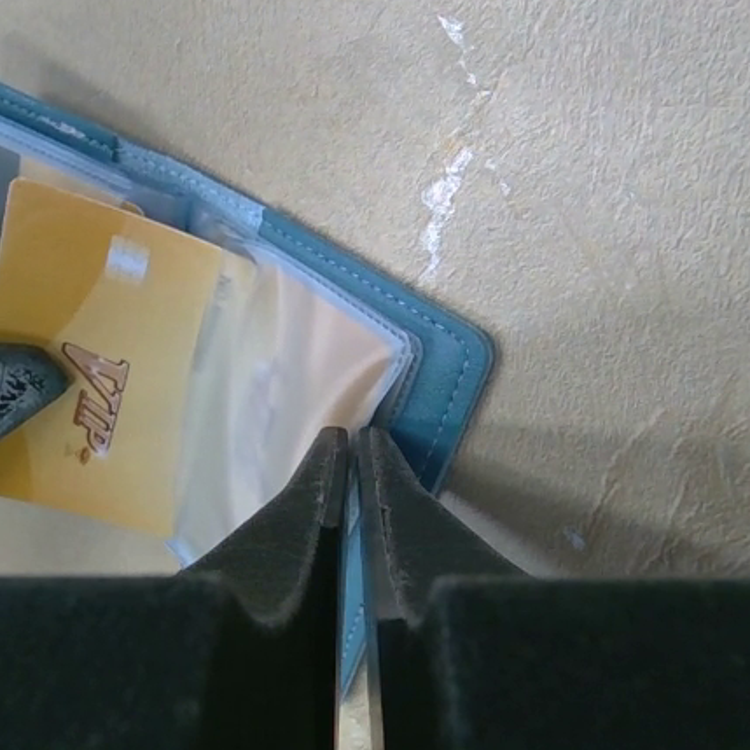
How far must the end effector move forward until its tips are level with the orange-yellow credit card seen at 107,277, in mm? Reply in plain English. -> That'd be 36 millimeters.
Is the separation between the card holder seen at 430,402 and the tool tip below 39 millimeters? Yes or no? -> yes
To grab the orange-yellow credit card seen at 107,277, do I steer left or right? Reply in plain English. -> Confirmed: left.
